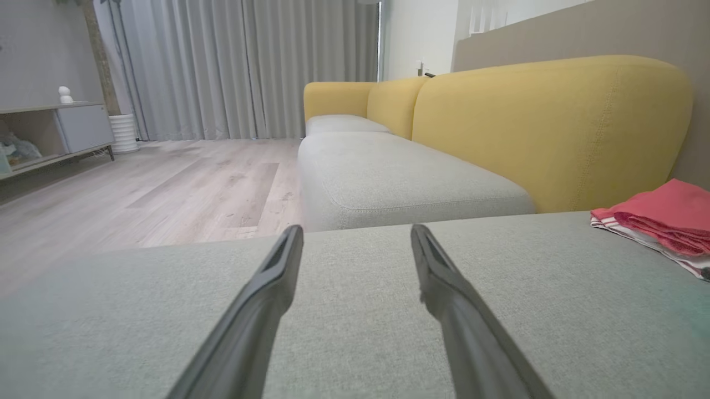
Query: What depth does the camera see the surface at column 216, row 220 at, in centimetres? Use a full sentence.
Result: Along the camera's viewing axis, the surface at column 216, row 220 is 124.4 cm out.
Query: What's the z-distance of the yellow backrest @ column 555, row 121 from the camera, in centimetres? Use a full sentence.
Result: The z-distance from the camera to the yellow backrest @ column 555, row 121 is 66.7 cm.
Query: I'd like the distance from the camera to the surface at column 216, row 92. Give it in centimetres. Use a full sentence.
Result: The distance between the lens and the surface at column 216, row 92 is 311.6 cm.
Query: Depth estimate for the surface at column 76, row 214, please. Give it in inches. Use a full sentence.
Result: The surface at column 76, row 214 has a depth from the camera of 50.4 in.
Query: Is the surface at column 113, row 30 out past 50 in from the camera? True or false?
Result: True.
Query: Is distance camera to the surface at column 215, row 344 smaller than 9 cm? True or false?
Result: True.
